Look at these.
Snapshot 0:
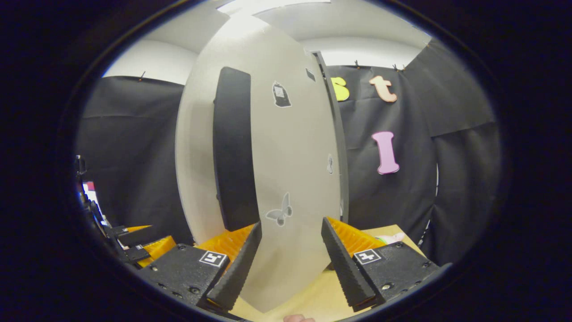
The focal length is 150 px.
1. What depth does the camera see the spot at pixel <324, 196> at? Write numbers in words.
twenty-eight centimetres
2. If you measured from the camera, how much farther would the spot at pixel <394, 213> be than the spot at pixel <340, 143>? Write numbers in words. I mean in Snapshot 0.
thirty-four centimetres
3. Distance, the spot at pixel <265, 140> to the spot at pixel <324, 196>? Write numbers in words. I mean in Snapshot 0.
nineteen centimetres
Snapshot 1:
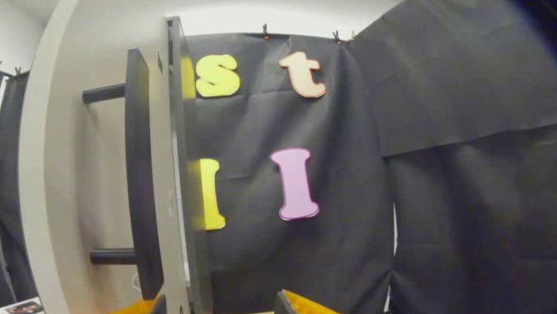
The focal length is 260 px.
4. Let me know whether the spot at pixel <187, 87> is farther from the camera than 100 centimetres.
no
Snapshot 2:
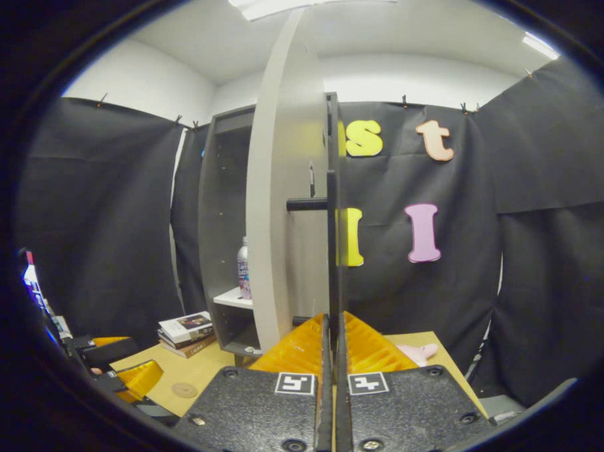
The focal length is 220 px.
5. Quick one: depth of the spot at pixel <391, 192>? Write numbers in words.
ninety-one centimetres
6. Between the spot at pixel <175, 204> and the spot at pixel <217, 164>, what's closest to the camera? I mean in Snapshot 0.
the spot at pixel <217, 164>
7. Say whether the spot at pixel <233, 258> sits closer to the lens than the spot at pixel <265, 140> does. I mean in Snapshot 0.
yes
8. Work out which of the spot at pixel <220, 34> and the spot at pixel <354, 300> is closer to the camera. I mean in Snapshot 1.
the spot at pixel <354, 300>
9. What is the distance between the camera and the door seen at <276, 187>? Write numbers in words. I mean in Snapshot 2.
twelve centimetres
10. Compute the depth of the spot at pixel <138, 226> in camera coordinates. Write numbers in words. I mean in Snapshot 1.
eleven centimetres
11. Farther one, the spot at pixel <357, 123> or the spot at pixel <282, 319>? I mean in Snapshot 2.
the spot at pixel <357, 123>
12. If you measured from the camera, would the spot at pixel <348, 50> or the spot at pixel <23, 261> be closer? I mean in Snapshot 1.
the spot at pixel <23, 261>
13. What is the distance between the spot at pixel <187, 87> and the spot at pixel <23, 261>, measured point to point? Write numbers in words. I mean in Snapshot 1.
one hundred twelve centimetres
